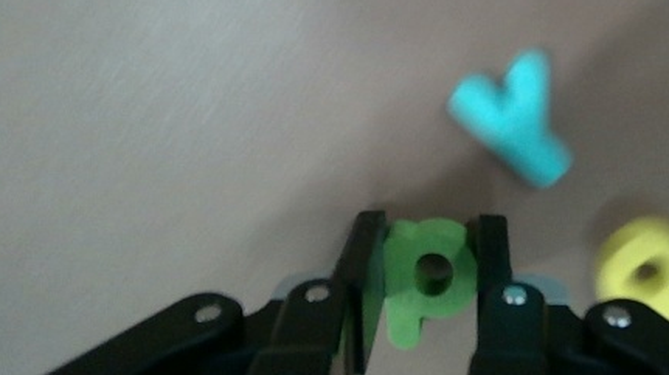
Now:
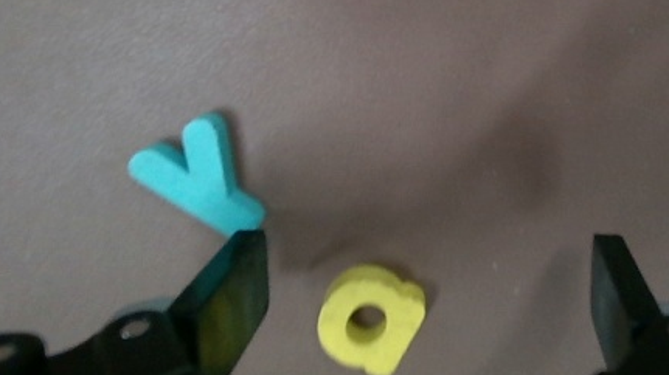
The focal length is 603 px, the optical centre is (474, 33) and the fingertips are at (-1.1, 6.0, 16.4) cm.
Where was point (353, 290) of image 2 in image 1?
[639, 242]
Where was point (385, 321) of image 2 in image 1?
[668, 273]
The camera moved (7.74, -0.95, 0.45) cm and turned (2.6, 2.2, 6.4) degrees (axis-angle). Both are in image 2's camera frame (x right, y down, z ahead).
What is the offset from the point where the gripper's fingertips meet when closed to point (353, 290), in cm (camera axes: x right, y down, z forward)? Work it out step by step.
Match in image 1: (639, 242)
Lens distortion: small
With the camera's turn undone = (639, 242) rotated by (-2.6, -2.2, -6.4) degrees = (641, 252)
Parallax in x = 641 - 353 = 288 px
Pixels from centre = 641 - 474 = 167 px
Depth = (focal length * move right - pixels from centre * move ahead) / parallax = (603 * 7.74 - 167 * 0.45) / 288 = (4667.22 - 75.15) / 288 = 4592.07 / 288 = 15.9 cm
Right of the camera = (x - centre x) * depth / focal length = (353 - 474) * 15.9 / 603 = -3.2 cm
Down from the camera = (y - centre y) * depth / focal length = (290 - 33) * 15.9 / 603 = 6.8 cm
From the fingertips = (right, down, depth) - fingertips = (-3.2, 6.8, 15.9) - (-1.1, 6.0, 16.4) = (-2.1, 0.8, -0.5) cm
Is that point where the fingertips would close? maybe
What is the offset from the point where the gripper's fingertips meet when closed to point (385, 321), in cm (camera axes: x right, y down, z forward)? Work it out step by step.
Match in image 1: (668, 273)
Lens distortion: small
With the camera's turn undone = (668, 273) rotated by (-2.6, -2.2, -6.4) degrees = (673, 280)
Parallax in x = 673 - 385 = 288 px
Pixels from centre = 673 - 474 = 199 px
Depth = (focal length * move right - pixels from centre * move ahead) / parallax = (603 * 7.74 - 199 * 0.45) / 288 = (4667.22 - 89.55) / 288 = 4577.67 / 288 = 15.9 cm
Right of the camera = (x - centre x) * depth / focal length = (385 - 474) * 15.9 / 603 = -2.3 cm
Down from the camera = (y - centre y) * depth / focal length = (321 - 33) * 15.9 / 603 = 7.6 cm
From the fingertips = (right, down, depth) - fingertips = (-2.3, 7.6, 15.9) - (-1.1, 6.0, 16.4) = (-1.2, 1.6, -0.5) cm
Is that point where the fingertips would close? maybe
